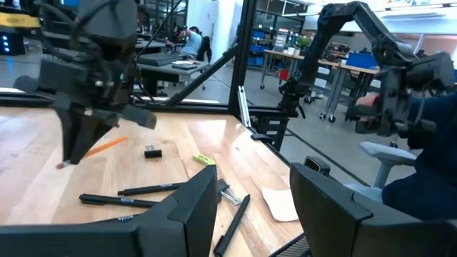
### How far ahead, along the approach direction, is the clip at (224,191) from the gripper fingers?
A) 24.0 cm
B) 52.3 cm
A)

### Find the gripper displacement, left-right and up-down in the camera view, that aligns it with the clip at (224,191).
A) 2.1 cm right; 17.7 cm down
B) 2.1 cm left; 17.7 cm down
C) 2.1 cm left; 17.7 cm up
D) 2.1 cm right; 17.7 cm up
B)

